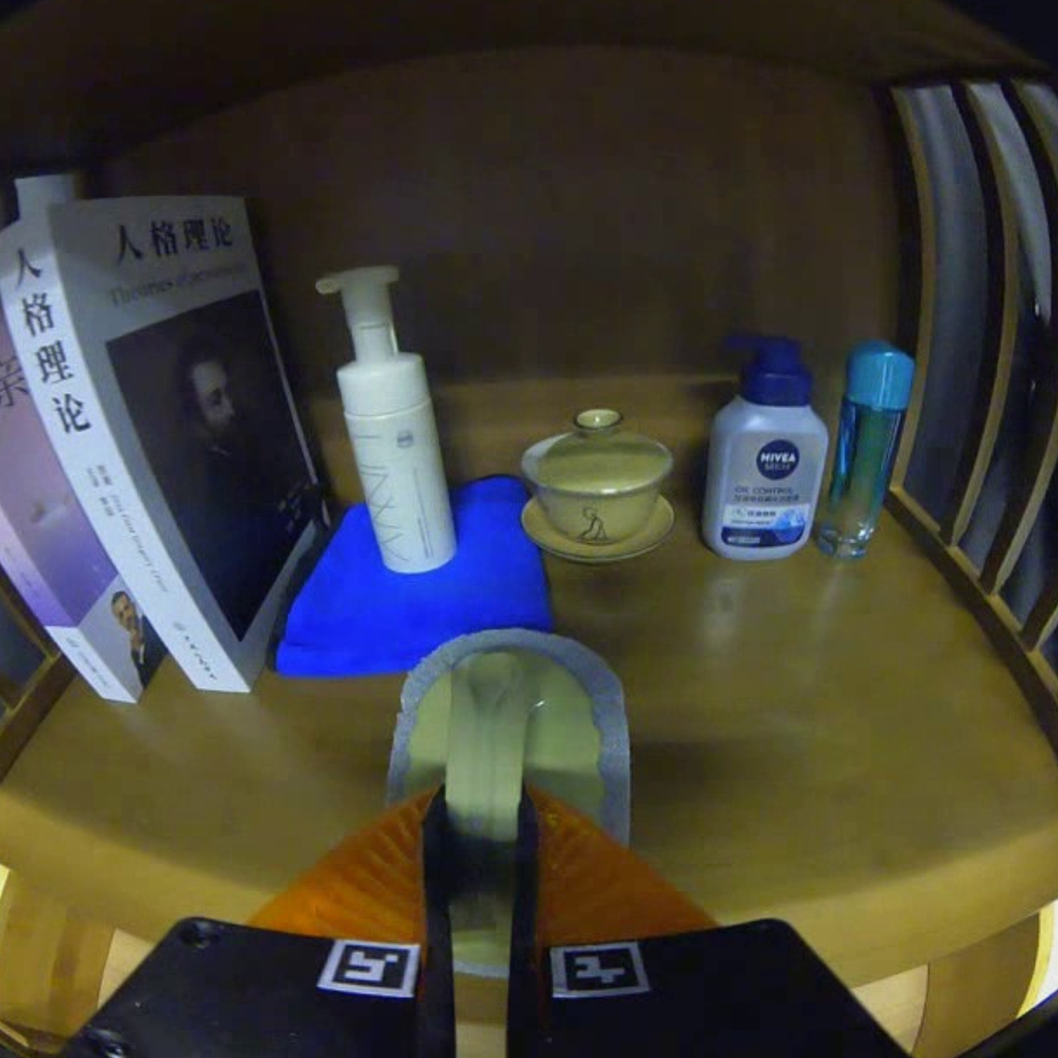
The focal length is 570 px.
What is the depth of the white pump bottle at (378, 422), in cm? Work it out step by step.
Actual span ≈ 4.2 cm
Edges: (347, 429), (434, 411)
Apparent span = √((434 − 347)² + (429 − 411)²) = 89 px
Depth = focal length × actual span / apparent span = 570 × 4.2 / 89 = 26.9 cm
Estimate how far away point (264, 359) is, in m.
0.285
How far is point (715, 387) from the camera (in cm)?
32.5
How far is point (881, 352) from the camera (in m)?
0.213
